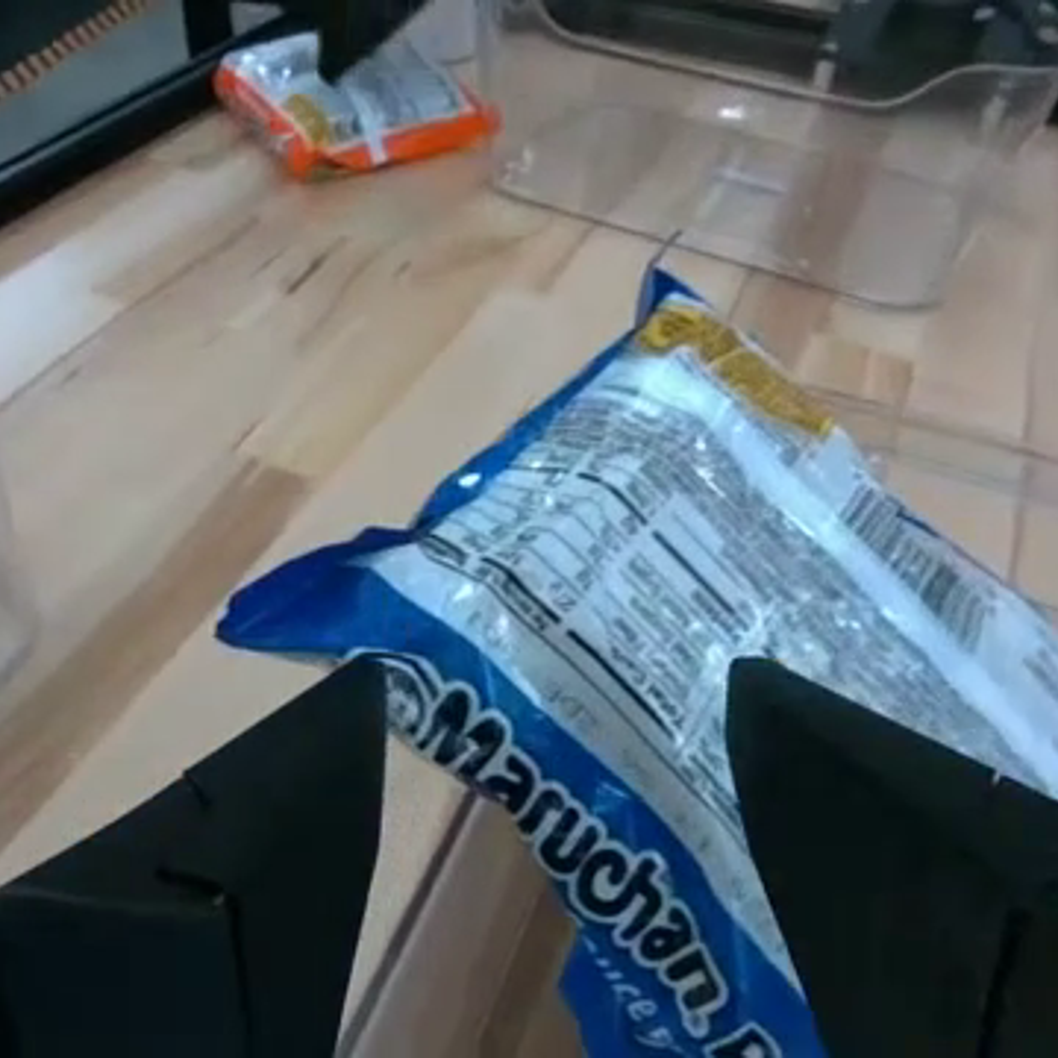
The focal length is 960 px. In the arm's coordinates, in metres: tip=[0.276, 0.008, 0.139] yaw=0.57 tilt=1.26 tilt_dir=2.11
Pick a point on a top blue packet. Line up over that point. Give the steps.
Top blue packet: pixel (642, 553)
Spot straight below the gripper: (550, 727)
Offset right in the picture ≈ 0.015 m
Offset up in the picture ≈ 0.031 m
Picture right, in the arm's axes = (cos(yaw), sin(yaw)) = (cos(0.57), sin(0.57)) = (0.842, 0.540)
Picture up, in the arm's axes = (-sin(yaw), cos(yaw)) = (-0.540, 0.842)
Move = offset right × picture right + offset up × picture up = 0.015 × (0.842, 0.540) + 0.031 × (-0.540, 0.842) = (-0.004, 0.034) m
Goal = tip + move = (0.276, 0.008) + (-0.004, 0.034) = (0.272, 0.042) m
Distance to move = √((-0.004)² + 0.034²) = 0.034 m
Already lined up (within 0.02 m)? 0.034 ≥ 0.02, so no
